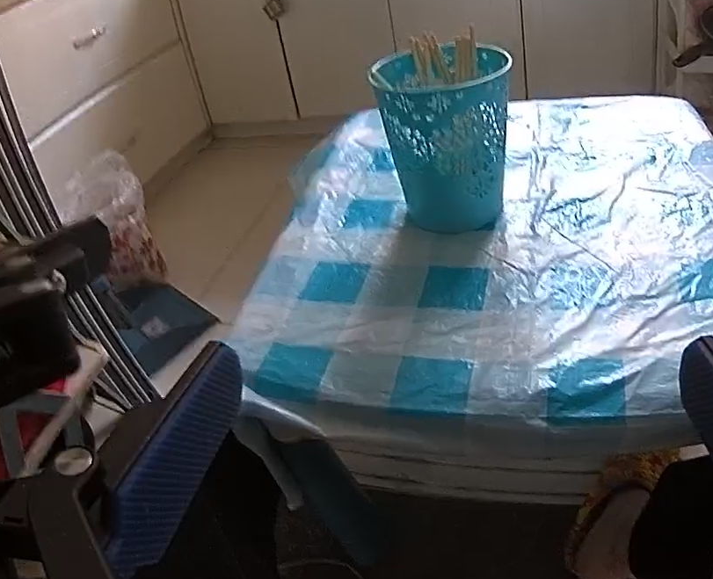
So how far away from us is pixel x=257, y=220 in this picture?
144.3 centimetres
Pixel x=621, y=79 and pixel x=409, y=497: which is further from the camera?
pixel x=621, y=79
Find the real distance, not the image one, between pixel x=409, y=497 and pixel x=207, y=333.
58.0 centimetres
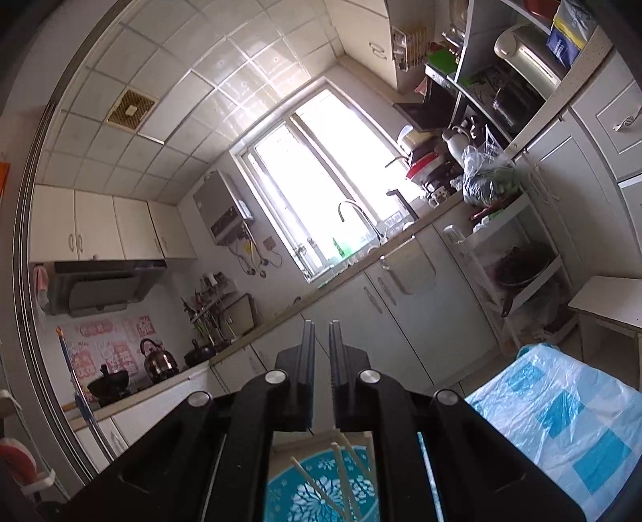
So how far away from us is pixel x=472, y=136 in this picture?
86.8 centimetres
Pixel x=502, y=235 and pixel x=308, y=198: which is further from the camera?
pixel x=308, y=198
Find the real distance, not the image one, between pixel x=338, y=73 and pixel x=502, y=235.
179.8 centimetres
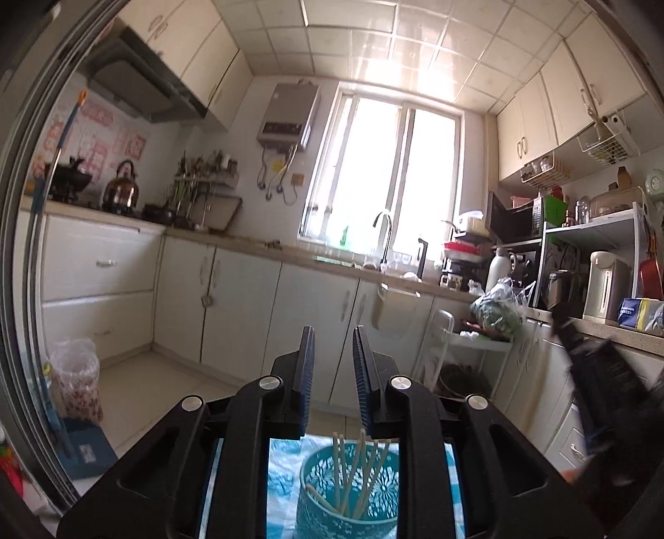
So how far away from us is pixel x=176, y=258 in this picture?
122.4 centimetres
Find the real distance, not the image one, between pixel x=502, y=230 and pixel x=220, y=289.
169.0 centimetres
